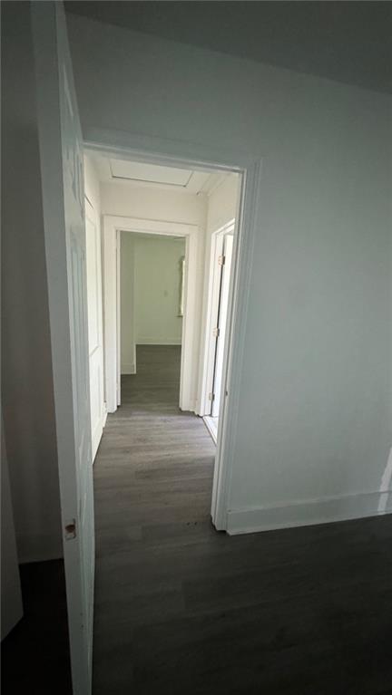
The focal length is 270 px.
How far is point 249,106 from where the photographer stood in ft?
4.00

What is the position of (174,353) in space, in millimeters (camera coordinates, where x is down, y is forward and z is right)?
(139, 5941, -467)

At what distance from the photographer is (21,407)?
130 cm

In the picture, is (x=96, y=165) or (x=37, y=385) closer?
(x=37, y=385)

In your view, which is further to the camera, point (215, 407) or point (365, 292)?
point (215, 407)

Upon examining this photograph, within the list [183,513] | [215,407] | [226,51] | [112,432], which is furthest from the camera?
[215,407]

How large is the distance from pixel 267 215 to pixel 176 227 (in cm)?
174

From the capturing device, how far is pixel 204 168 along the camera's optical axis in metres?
1.33

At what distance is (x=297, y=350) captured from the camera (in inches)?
59.3

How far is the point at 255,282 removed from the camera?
1371 mm

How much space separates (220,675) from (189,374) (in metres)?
2.39

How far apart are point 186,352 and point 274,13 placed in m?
2.56

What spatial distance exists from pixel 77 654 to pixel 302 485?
1.39 metres

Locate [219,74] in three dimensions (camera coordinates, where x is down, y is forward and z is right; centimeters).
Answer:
(-117, 117, 10)

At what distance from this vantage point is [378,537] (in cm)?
172

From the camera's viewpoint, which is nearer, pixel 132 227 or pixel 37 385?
pixel 37 385

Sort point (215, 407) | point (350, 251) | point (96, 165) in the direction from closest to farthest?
point (350, 251), point (96, 165), point (215, 407)

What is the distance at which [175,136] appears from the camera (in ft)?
3.90

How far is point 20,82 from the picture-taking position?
3.48 feet

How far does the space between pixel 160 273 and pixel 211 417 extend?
4065 millimetres

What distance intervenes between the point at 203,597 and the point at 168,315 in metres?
5.70

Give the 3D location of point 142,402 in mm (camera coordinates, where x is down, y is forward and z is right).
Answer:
(702, 3441, -673)

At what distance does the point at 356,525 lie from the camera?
5.93 ft
